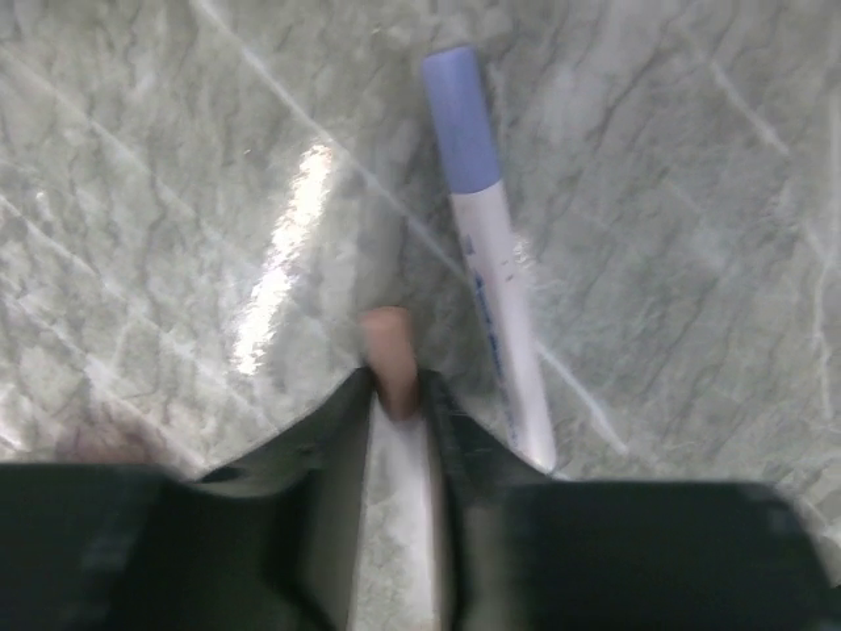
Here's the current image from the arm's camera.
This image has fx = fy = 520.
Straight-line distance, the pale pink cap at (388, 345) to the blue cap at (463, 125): 6.0 cm.
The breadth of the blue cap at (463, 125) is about 1.3 cm.
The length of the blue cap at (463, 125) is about 3.1 cm.
